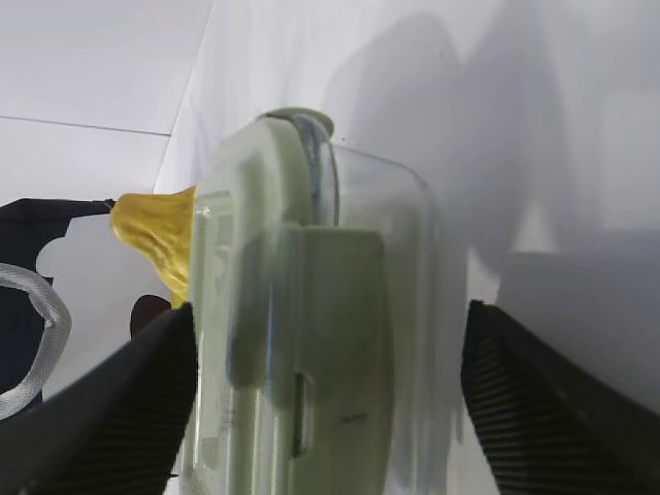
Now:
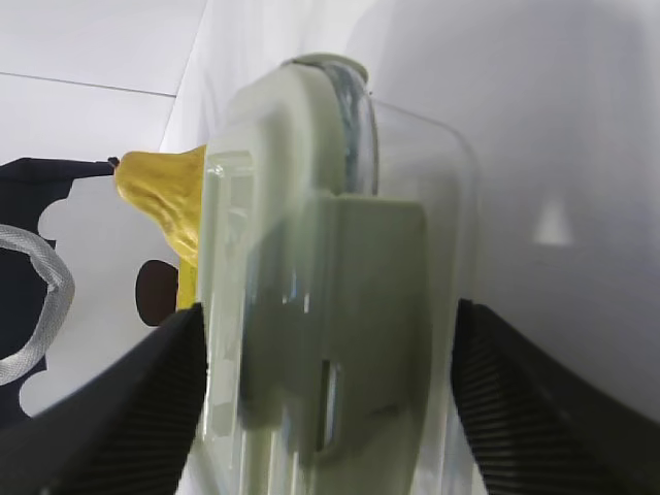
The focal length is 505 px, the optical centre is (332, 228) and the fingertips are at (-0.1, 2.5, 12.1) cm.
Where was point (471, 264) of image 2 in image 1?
[433, 289]
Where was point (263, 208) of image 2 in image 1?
[242, 241]
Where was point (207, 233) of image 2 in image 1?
[197, 269]
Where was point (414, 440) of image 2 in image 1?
[382, 447]
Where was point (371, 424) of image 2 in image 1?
[342, 431]
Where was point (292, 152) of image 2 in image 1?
[265, 192]
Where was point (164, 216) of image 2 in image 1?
[157, 252]
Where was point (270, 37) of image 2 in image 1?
[256, 86]
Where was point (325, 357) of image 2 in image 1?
[298, 370]
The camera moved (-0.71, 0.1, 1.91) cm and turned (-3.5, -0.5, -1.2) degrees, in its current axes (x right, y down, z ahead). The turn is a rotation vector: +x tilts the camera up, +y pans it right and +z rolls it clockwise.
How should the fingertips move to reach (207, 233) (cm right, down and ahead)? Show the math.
Match in image 1: (197, 269)
Lens distortion: small
With the camera's turn undone = (197, 269) rotated by (3.5, 0.5, 1.2) degrees = (202, 235)
Parallax in x = 202 - 207 = -5 px, too small to triangulate
Depth ~ 16.1 cm
Right of the camera = (x - centre x) * depth / focal length = (207 - 332) * 16.1 / 505 = -4.0 cm
Down from the camera = (y - centre y) * depth / focal length = (233 - 228) * 16.1 / 505 = 0.2 cm
From the fingertips = (right, down, depth) - fingertips = (-4.0, 0.2, 16.1) - (-0.1, 2.5, 12.1) = (-3.9, -2.3, 4.0) cm
Would closing now pinch that exact spot? no
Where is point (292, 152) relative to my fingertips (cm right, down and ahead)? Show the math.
Match in image 1: (265, 192)
Lens distortion: small
With the camera's turn undone = (265, 192) rotated by (3.5, 0.5, 1.2) degrees = (270, 160)
Parallax in x = 270 - 292 = -22 px
Pixels from centre = 270 - 332 = -62 px
Depth = (focal length * move right - pixels from centre * move ahead) / parallax = (505 * (-0.71) - (-62) * 1.91) / (-22) = (-358.55 - (-118.42)) / (-22) = -240.13 / (-22) = 10.9 cm
Right of the camera = (x - centre x) * depth / focal length = (292 - 332) * 10.9 / 505 = -0.9 cm
Down from the camera = (y - centre y) * depth / focal length = (152 - 228) * 10.9 / 505 = -1.6 cm
From the fingertips = (right, down, depth) - fingertips = (-0.9, -1.6, 10.9) - (-0.1, 2.5, 12.1) = (-0.8, -4.1, -1.2) cm
Would closing now pinch that exact spot? no
